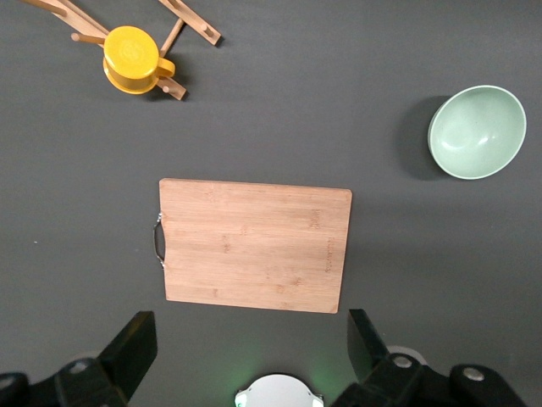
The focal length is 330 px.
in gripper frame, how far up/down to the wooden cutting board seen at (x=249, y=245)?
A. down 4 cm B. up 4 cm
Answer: A. down 4 cm
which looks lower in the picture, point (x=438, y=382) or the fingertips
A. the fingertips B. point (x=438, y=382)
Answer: B. point (x=438, y=382)
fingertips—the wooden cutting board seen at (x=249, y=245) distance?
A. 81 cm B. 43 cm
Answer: B. 43 cm
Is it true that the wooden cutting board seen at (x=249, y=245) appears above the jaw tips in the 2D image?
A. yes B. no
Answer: A. yes
